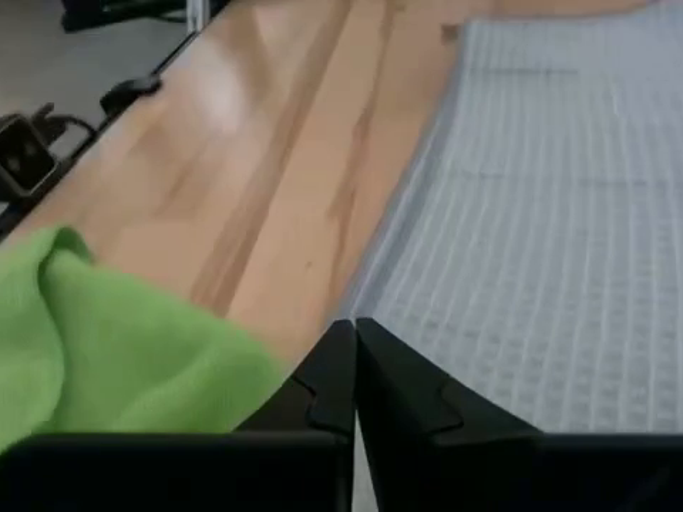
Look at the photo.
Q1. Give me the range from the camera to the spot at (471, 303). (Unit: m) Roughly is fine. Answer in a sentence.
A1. The camera is separated from the spot at (471, 303) by 0.19 metres.

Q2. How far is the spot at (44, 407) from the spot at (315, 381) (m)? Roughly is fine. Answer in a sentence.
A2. The Euclidean distance from the spot at (44, 407) to the spot at (315, 381) measures 0.13 metres.

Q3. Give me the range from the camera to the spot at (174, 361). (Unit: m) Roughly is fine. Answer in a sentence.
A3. The spot at (174, 361) lies at roughly 0.17 metres from the camera.

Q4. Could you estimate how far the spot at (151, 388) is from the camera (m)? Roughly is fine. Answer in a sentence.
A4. The distance between the camera and the spot at (151, 388) comes out to 0.16 metres.

